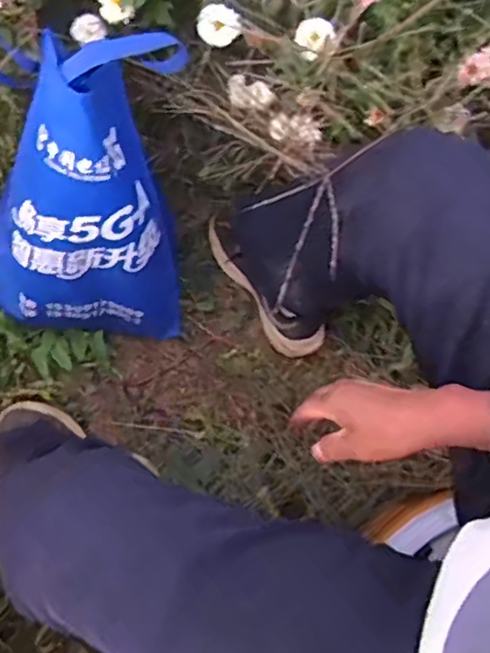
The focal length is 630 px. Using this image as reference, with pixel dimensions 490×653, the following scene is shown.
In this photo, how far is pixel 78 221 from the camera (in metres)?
0.67

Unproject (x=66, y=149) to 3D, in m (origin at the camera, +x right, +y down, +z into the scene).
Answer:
(-0.180, -0.179, 0.597)

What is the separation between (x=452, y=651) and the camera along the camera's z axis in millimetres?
442

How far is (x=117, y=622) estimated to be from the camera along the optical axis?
47.2 centimetres

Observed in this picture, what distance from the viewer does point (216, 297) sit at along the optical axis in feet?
3.12

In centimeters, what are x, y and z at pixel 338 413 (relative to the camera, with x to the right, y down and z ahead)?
(7.2, 6.6, 52.6)

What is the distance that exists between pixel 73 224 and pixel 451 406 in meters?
0.42

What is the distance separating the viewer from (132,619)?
1.559 ft

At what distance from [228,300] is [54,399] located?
0.29 meters

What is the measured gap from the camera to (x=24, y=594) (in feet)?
1.55

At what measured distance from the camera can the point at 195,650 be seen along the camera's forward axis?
47.9 centimetres

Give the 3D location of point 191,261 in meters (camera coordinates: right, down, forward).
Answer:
(-0.087, -0.108, 0.977)

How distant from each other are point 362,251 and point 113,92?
1.100 ft

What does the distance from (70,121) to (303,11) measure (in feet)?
0.89

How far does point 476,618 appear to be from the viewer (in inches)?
17.41

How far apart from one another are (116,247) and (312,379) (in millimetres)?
359

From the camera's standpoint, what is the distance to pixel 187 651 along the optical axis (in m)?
0.48
